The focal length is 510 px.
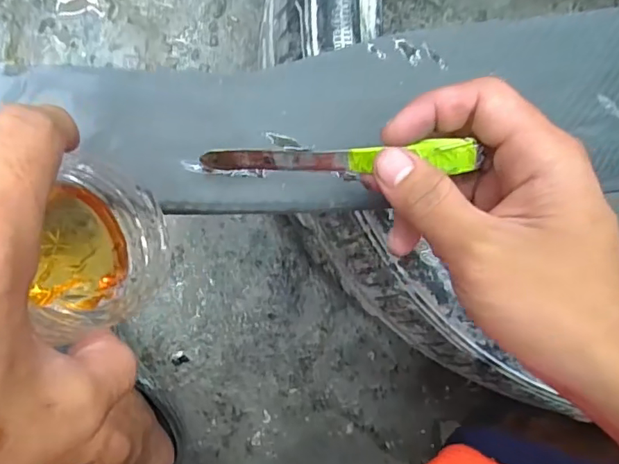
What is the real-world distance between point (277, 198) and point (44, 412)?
0.512 feet

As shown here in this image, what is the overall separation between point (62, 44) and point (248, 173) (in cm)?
40.1

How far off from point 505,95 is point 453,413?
1.698 ft

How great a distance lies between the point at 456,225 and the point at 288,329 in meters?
0.419

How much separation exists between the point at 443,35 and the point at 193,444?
0.497 meters

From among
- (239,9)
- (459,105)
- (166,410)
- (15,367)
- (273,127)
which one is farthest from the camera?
(239,9)

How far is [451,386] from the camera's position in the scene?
24.99 inches

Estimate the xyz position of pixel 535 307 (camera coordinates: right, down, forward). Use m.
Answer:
(0.082, 0.028, 0.187)

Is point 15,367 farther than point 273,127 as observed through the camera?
No

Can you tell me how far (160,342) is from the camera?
22.18 inches

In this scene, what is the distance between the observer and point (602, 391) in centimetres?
19.5

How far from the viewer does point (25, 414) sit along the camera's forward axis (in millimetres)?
138

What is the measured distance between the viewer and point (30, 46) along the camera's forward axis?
540 mm

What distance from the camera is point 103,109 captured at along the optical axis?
26.0 cm

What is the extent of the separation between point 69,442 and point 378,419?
51.0 centimetres

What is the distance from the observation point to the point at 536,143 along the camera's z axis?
0.198m

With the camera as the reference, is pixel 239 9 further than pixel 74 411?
Yes

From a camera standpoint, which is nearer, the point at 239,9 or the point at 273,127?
the point at 273,127

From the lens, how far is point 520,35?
29.8cm

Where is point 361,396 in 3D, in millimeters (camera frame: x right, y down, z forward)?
(62, 200, 608)

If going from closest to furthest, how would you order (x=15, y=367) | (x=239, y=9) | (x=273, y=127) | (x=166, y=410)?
(x=15, y=367) → (x=273, y=127) → (x=166, y=410) → (x=239, y=9)

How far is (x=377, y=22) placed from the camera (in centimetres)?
35.8

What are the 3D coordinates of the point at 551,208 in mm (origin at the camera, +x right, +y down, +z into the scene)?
(90, -8, 194)
